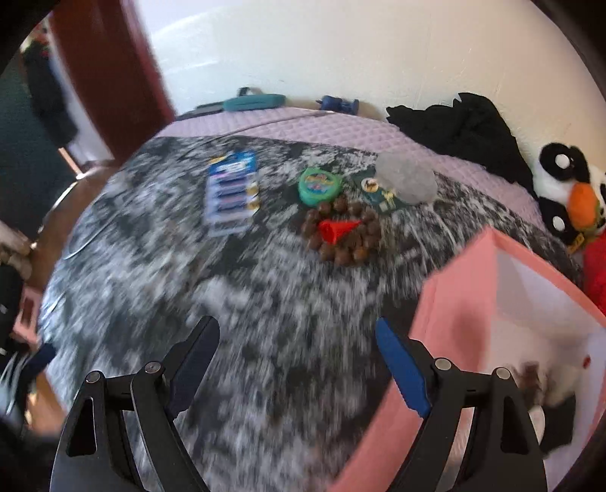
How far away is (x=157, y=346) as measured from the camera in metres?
0.227

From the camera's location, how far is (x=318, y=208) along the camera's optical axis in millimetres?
307

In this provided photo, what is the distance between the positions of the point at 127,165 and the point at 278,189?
423 mm

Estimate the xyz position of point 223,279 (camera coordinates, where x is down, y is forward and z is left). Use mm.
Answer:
(26, 271, 89)

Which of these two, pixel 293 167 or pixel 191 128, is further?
pixel 191 128

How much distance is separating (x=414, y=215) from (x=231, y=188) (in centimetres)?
28.1

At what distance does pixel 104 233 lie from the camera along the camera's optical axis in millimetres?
321

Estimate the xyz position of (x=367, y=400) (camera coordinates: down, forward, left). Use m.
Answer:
(0.144, 0.196, -0.070)

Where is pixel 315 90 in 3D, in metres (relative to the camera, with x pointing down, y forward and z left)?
(-0.436, 0.495, -0.045)

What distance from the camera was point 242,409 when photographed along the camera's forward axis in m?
0.196

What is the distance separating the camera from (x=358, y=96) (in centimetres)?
46.7

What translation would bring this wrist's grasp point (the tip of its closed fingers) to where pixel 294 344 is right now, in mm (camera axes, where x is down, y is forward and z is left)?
(53, 102, 5)

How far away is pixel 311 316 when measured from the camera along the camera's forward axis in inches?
9.66

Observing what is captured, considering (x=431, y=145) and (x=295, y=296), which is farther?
(x=431, y=145)

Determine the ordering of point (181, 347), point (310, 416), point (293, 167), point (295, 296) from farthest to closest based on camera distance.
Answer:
point (293, 167)
point (295, 296)
point (310, 416)
point (181, 347)

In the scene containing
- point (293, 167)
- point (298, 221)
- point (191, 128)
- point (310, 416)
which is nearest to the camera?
point (310, 416)

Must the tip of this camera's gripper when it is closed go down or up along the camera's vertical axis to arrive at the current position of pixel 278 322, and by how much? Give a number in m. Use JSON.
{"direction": "down", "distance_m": 0.033}

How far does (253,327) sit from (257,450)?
0.448 feet

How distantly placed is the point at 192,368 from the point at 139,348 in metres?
0.221

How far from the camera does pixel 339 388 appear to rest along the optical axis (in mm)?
205

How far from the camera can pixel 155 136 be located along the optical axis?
0.493 meters

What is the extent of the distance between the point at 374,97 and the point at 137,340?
2.197 feet

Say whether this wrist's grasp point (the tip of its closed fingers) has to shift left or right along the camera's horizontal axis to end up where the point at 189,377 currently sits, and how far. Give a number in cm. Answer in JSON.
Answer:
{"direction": "left", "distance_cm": 4.4}

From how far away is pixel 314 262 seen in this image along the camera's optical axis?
0.278 m

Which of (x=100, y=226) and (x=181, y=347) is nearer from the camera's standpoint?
(x=181, y=347)

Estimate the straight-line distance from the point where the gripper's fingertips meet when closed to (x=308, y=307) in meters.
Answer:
0.123

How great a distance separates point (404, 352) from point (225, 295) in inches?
8.55
